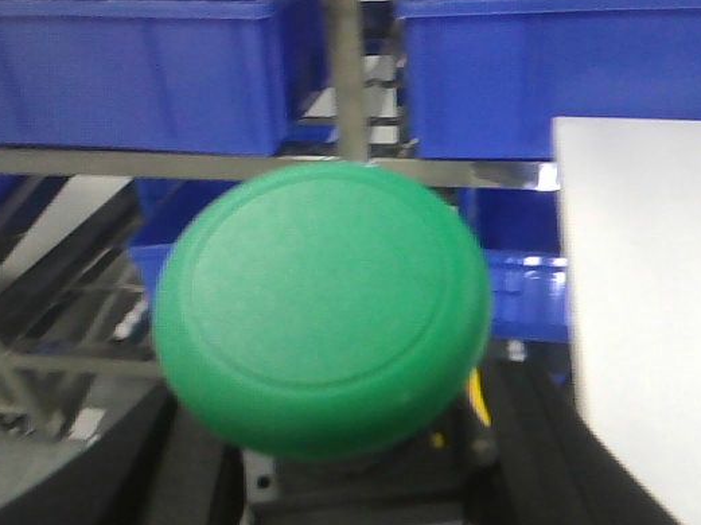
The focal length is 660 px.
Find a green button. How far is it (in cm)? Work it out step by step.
Position in the image: (324, 302)
Opposite edges: (155, 310), (490, 310)
Size in the image = 490 - 155 = 335 px
True size ≈ 4.2 cm
Depth = focal length × true size / size in the image = 660 × 4.2 / 335 = 8.3 cm
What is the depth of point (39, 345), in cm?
115.9
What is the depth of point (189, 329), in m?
0.08
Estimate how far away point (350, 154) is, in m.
0.77
